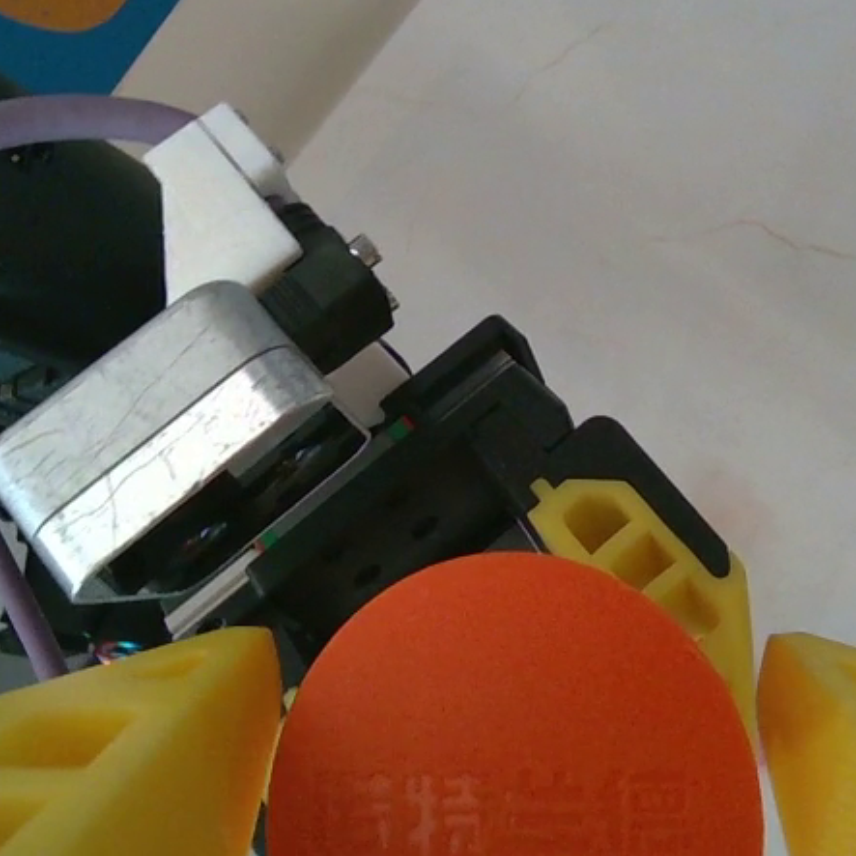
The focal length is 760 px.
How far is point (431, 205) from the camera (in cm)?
58.0
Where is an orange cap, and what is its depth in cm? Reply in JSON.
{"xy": [509, 708], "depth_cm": 7.4}
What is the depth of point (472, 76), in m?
0.604
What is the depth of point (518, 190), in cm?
53.8
